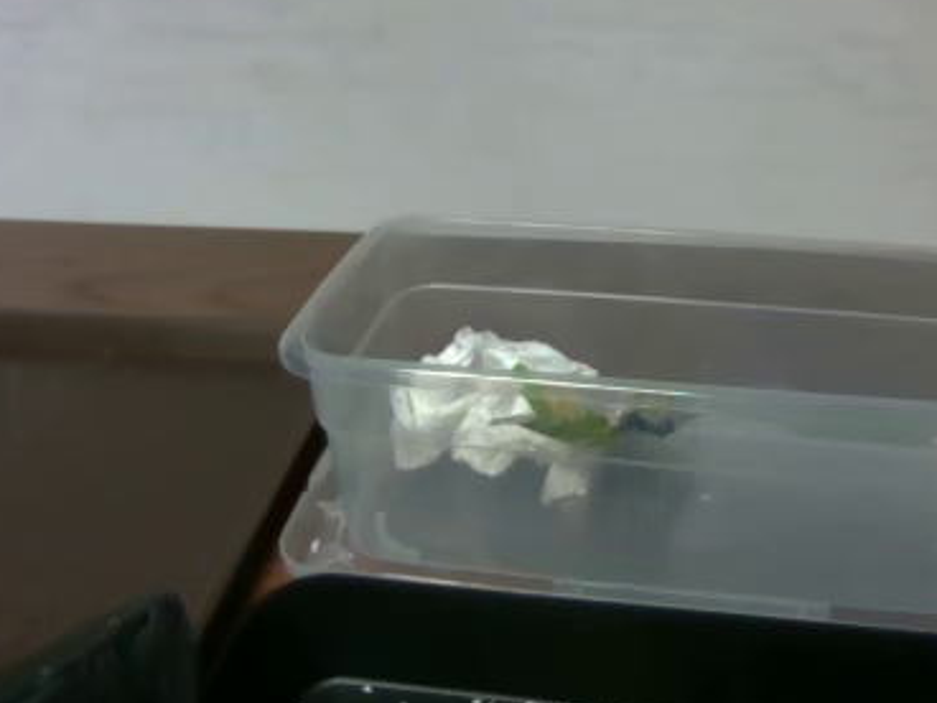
how far till the fingertips are even with the black tray near x=449, y=648
a) 2.5 inches
b) 5.3 inches
b
Should the end effector go left or right so it's aligned with the black tray near x=449, y=648?
a) right
b) left
b
